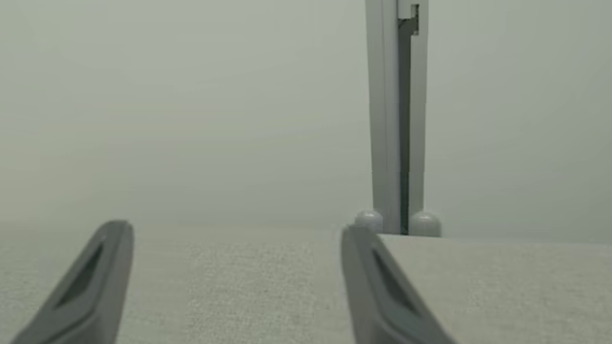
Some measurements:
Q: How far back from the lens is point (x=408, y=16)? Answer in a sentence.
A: Seen from the camera, point (x=408, y=16) lies at a depth of 62.6cm.
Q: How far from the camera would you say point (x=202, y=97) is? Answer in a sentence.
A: Seen from the camera, point (x=202, y=97) lies at a depth of 71.3cm.
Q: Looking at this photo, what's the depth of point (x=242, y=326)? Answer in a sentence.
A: The estimated depth of point (x=242, y=326) from the camera is 31.2cm.
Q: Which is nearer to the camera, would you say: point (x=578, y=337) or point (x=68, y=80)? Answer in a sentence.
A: Looking at point (x=578, y=337) and point (x=68, y=80), the camera sits closer to point (x=578, y=337).
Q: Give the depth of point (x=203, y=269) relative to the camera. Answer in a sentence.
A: The z-distance from the camera to point (x=203, y=269) is 38.7cm.
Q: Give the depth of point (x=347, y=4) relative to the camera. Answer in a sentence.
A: Measured from the camera, point (x=347, y=4) is 62.9cm away.
